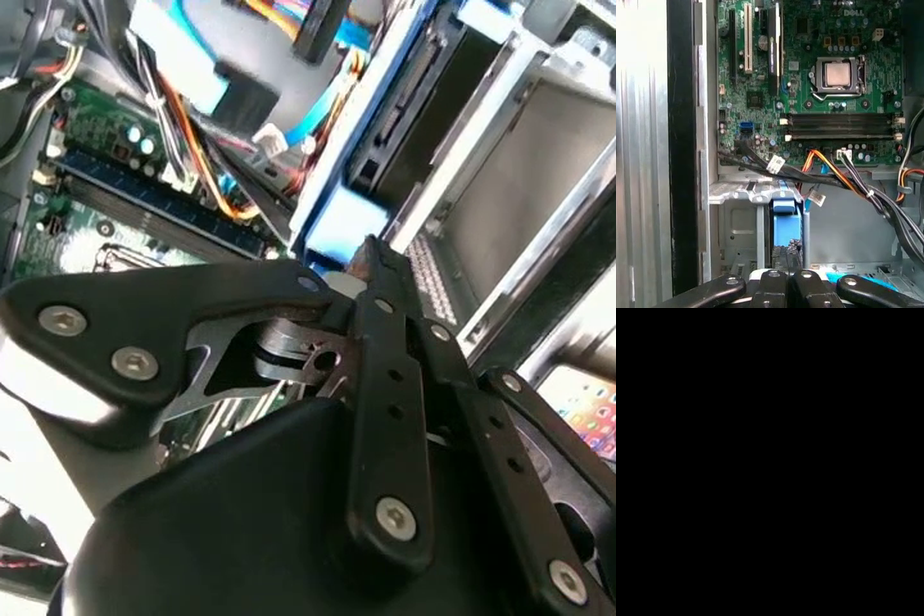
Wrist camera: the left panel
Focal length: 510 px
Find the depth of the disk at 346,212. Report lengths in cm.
18.7 centimeters.
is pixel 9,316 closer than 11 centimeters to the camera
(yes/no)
Yes.
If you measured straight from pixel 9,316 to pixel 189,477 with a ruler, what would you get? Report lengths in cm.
3.3 centimeters.
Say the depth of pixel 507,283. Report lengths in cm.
18.5 centimeters.
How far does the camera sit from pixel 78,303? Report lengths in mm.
80 millimeters.
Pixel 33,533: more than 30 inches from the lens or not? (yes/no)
No.
